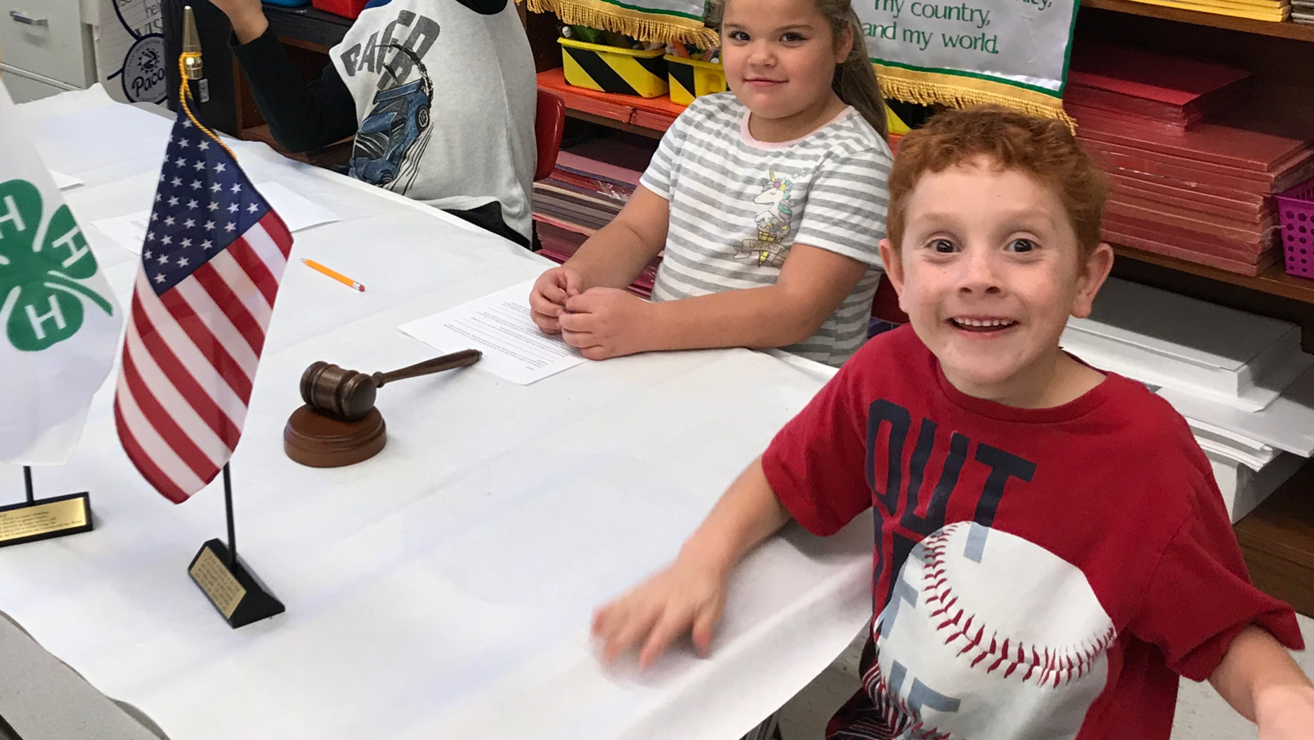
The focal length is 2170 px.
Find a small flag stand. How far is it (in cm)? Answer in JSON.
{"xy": [216, 555], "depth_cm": 186.1}
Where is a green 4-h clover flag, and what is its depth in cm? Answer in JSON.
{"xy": [15, 295], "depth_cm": 190.3}
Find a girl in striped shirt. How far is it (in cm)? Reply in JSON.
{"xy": [749, 186], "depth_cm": 239.8}
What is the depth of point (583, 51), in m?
3.668
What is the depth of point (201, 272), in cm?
181.9
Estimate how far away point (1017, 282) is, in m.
1.755
